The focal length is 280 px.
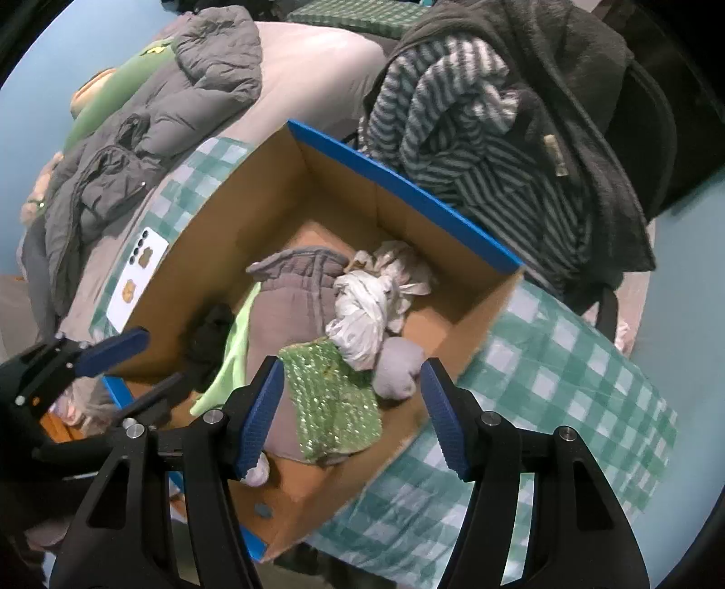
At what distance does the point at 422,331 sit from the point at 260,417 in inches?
8.02

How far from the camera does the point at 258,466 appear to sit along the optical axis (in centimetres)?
21.0

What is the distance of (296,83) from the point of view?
683mm

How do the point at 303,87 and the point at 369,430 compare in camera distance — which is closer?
the point at 369,430

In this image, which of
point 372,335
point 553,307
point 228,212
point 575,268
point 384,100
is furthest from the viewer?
point 575,268

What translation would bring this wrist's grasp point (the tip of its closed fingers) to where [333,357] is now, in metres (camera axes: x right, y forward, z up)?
(-0.016, 0.097, -0.017)

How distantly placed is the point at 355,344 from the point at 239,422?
4.71 inches

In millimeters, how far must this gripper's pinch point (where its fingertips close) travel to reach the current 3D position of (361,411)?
106

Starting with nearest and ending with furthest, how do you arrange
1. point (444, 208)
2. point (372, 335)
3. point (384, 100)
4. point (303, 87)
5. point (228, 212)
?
point (444, 208) < point (372, 335) < point (228, 212) < point (384, 100) < point (303, 87)

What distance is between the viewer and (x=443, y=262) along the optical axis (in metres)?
0.242

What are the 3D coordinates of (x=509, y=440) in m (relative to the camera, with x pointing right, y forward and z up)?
(0.048, 0.066, -0.044)

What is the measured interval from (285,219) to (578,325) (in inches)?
14.37

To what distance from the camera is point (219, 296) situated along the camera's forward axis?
0.955 ft

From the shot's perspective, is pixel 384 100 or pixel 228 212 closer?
pixel 228 212

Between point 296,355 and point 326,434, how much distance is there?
0.071 metres

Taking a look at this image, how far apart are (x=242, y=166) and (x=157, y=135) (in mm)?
710

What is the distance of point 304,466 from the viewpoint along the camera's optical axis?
0.823 ft

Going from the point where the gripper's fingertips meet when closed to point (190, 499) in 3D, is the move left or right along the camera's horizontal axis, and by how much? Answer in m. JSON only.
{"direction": "left", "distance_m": 0.041}

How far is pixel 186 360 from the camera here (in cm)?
24.8

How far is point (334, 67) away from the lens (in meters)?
0.702

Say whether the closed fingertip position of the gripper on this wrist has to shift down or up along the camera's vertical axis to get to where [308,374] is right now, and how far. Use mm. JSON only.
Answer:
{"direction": "down", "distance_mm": 29}

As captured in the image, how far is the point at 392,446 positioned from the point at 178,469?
13.2 cm

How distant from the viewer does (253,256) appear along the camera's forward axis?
301 mm

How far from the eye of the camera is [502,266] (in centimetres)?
17.2

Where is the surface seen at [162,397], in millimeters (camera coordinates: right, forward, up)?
(-98, 114, -54)

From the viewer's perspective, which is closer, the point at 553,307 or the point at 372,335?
the point at 372,335

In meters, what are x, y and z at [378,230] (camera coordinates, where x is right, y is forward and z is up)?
(0.029, 0.291, 0.066)
